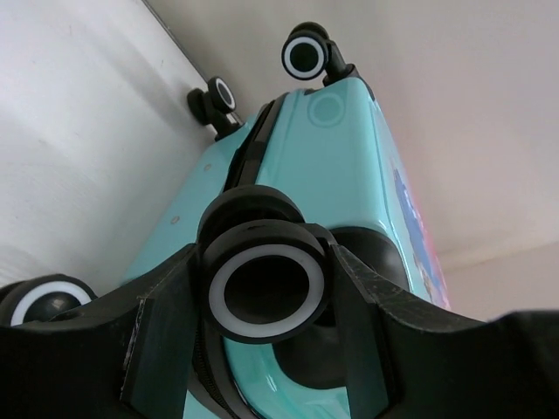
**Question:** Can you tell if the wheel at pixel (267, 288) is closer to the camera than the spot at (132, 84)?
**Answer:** Yep.

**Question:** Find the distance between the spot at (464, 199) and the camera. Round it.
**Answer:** 81 cm.

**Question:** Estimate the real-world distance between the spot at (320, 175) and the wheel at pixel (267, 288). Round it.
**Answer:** 13 cm.

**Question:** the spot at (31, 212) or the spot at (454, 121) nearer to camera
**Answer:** The spot at (31, 212).

